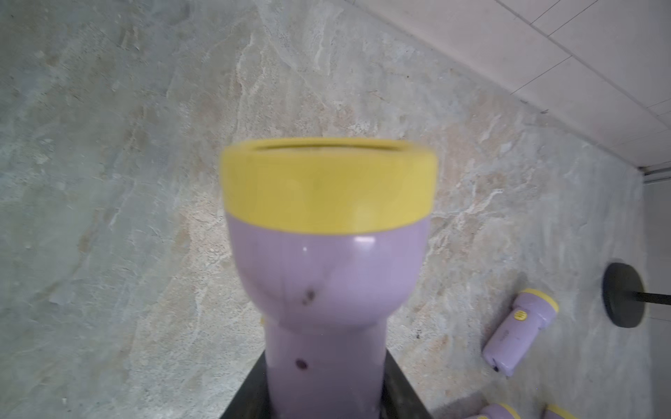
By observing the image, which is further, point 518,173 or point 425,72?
point 518,173

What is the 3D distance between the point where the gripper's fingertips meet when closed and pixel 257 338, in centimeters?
17.0

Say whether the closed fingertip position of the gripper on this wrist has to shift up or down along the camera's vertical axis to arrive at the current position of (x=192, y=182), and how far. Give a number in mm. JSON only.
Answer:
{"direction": "up", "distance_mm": 86}

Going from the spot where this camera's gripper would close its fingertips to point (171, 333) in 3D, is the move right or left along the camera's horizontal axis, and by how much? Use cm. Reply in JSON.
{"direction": "left", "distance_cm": 14.2}

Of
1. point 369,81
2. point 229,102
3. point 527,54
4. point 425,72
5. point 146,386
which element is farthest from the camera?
point 527,54

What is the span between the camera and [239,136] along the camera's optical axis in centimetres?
24.9

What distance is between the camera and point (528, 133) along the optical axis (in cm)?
39.9

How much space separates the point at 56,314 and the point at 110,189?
0.104 meters

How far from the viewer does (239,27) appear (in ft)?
0.853

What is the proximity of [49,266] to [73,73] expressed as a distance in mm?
161

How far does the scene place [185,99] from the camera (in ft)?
0.775

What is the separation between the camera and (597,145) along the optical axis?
462 millimetres

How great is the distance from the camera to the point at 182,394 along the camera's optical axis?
21.4 cm

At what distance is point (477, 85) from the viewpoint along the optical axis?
37.2 centimetres

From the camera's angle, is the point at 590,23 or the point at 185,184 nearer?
the point at 185,184

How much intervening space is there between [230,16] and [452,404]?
1.676ft

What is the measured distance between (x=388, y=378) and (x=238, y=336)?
199 mm

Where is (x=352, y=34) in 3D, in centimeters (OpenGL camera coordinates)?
(3.5, 22.7, -30.5)

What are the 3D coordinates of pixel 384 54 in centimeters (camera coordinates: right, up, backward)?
(8.0, 21.1, -31.9)

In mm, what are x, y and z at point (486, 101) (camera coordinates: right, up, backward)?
(256, 178, -374)

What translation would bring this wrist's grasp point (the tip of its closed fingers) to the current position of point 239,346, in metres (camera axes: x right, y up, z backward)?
(-0.085, -0.066, -0.137)

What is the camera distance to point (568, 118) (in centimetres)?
45.4

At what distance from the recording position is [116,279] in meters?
0.207

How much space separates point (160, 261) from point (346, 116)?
24.8cm

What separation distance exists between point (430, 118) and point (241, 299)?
1.079ft

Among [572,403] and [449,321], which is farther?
[572,403]

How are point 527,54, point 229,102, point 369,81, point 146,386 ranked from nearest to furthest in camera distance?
point 146,386 → point 229,102 → point 369,81 → point 527,54
